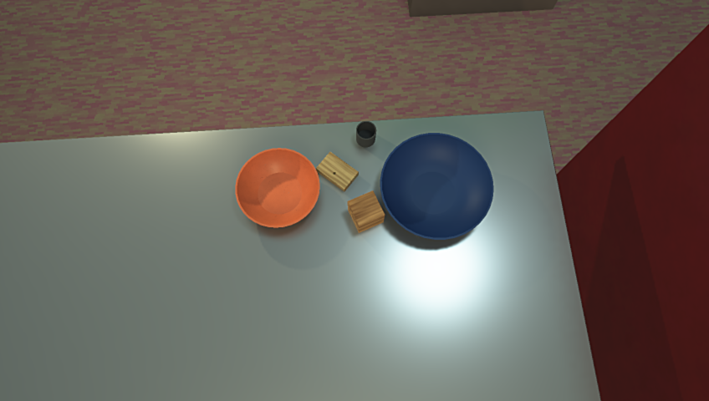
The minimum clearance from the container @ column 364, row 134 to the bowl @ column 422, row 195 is 5cm.
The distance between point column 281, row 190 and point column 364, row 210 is 16cm.
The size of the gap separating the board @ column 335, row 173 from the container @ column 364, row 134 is 5cm.
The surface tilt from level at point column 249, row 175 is 51 degrees.
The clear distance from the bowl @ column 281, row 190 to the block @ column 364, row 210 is 5cm.
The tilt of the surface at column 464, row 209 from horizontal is 31 degrees.
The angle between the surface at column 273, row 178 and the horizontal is 2 degrees.
